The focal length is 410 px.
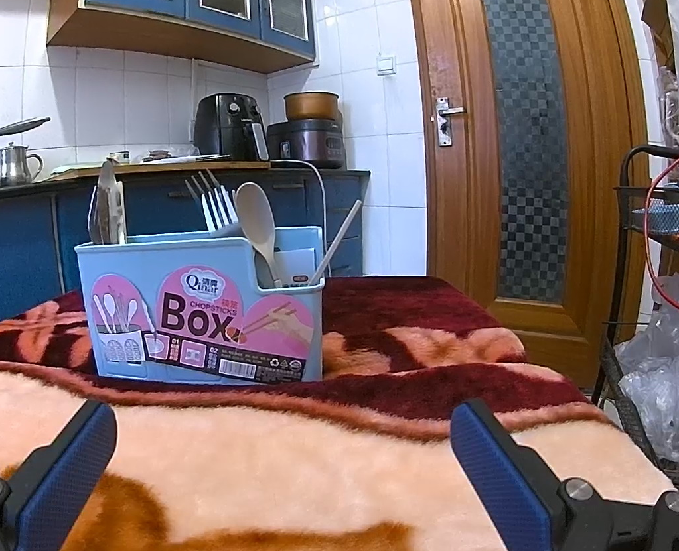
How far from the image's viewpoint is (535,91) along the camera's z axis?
1.212 meters

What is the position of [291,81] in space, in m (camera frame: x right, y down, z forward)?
(-0.203, -0.925, 1.772)

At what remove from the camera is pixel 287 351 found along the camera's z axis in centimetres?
28.5

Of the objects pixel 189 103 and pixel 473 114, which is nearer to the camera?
pixel 473 114

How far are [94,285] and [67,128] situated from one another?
1.178 metres

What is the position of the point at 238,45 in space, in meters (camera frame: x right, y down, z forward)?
(-0.363, -0.903, 1.369)

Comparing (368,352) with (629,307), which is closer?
(368,352)

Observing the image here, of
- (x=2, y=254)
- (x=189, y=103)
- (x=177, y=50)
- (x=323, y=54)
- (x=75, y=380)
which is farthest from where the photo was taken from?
(x=323, y=54)

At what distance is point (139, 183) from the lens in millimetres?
841

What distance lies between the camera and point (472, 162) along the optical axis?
1.361 meters

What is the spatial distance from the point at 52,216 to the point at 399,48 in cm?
141.1

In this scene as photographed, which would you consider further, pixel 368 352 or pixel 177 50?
pixel 177 50

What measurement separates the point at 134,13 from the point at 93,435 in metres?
1.296

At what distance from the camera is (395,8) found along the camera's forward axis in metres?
1.426

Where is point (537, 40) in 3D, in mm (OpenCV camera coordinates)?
(740, -831, 1155)

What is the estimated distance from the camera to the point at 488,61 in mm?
1245

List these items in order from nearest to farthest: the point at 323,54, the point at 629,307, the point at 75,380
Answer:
the point at 75,380 < the point at 629,307 < the point at 323,54

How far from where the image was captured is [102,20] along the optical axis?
900 mm

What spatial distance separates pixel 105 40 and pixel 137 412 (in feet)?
4.519

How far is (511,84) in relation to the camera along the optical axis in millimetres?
1242

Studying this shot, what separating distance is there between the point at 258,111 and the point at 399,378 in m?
1.301

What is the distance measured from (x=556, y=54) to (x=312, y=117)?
3.211 ft

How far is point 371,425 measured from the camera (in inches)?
9.04
